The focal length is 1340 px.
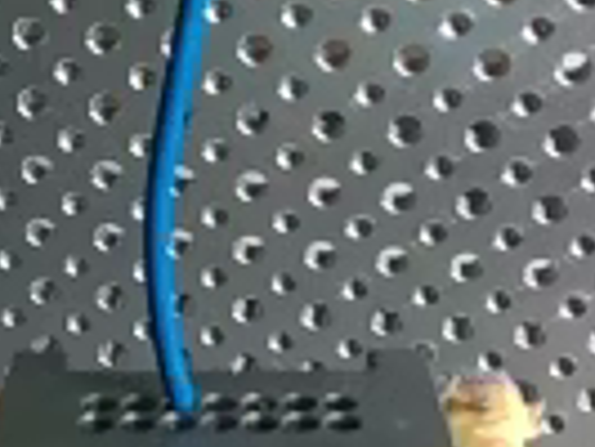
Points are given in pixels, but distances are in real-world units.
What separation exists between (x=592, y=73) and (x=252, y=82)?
0.280 feet

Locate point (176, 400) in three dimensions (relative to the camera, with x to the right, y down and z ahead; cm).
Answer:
(-1.1, 1.7, 12.7)

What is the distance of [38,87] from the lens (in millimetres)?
357

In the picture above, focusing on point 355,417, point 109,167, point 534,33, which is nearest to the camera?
point 355,417

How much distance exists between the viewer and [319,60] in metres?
0.347

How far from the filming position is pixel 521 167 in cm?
36.1

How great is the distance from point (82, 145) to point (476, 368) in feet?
0.422

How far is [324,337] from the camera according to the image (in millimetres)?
388

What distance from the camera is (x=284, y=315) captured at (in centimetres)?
38.5

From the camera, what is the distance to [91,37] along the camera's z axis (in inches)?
13.86

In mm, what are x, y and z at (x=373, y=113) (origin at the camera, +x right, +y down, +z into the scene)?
(20, -29, 352)

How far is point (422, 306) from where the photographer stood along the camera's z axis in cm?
38.0

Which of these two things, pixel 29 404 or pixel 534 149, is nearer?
pixel 29 404

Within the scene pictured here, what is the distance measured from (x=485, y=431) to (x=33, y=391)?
0.045m

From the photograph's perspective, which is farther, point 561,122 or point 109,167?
point 109,167

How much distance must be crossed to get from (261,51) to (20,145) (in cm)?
7.2

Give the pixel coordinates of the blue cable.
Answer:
[194,64]

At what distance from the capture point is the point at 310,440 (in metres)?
0.123
